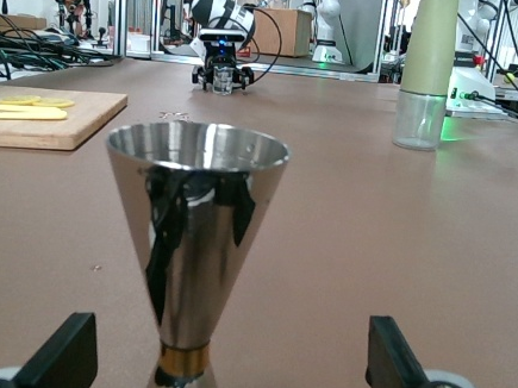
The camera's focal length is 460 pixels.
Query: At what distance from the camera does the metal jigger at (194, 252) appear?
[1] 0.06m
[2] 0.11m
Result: [2]
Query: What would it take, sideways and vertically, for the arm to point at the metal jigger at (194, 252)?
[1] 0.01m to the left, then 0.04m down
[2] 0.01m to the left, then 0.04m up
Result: [2]
